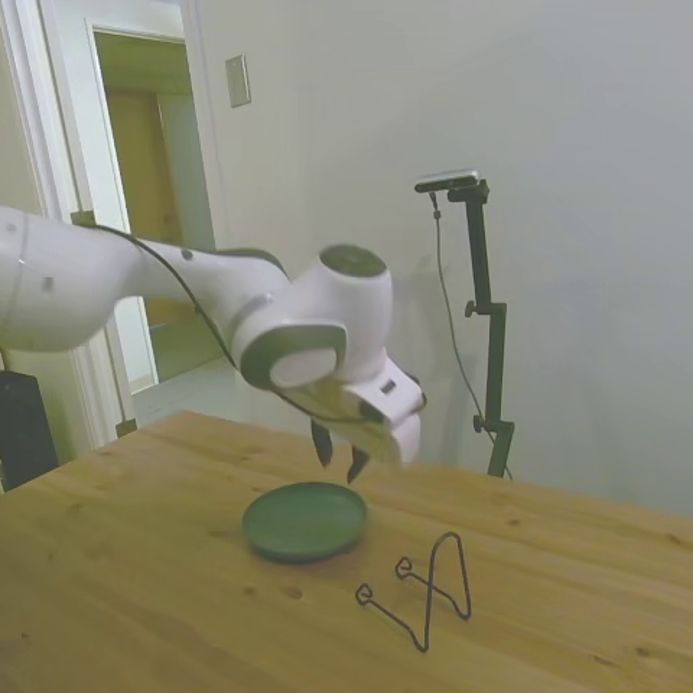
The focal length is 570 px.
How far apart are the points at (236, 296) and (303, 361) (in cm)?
9.6
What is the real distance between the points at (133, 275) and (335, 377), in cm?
23.7
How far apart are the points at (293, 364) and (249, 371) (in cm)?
4.4
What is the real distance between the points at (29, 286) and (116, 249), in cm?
10.3
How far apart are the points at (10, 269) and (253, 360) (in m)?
0.225
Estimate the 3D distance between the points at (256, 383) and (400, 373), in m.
0.176
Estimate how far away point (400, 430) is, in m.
0.623
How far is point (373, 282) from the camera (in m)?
0.550
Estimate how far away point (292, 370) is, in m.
0.556
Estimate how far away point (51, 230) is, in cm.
43.2
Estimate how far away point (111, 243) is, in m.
0.491
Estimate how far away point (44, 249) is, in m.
0.417
